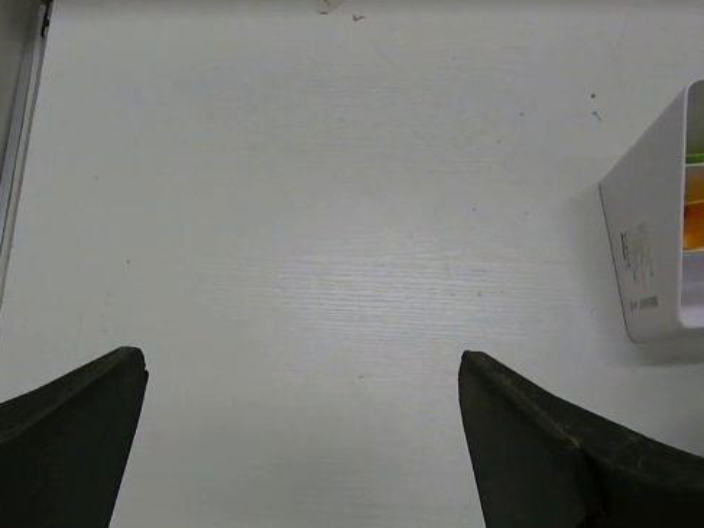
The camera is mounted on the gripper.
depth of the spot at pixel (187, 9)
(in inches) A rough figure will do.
I'd estimate 21 inches.
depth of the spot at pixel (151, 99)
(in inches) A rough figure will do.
I'd estimate 20 inches.
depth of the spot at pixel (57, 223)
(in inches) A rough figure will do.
I'd estimate 19 inches.
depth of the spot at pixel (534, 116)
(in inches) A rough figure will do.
I'd estimate 20 inches.
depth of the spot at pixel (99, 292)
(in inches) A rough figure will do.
I'd estimate 18 inches.
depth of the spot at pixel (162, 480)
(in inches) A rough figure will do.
I'd estimate 17 inches.
